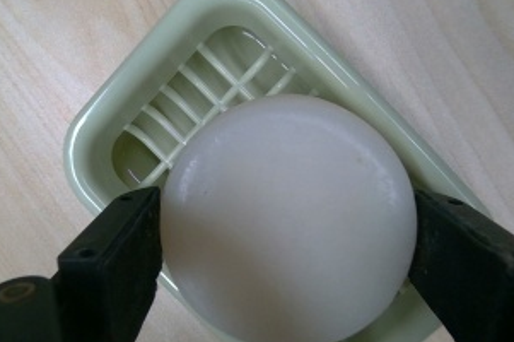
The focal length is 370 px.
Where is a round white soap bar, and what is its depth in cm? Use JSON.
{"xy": [289, 207], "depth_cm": 7.4}
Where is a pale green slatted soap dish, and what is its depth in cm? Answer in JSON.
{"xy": [231, 50], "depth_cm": 12.0}
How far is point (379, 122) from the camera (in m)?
0.106
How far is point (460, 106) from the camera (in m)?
0.130
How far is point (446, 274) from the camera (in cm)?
8.0
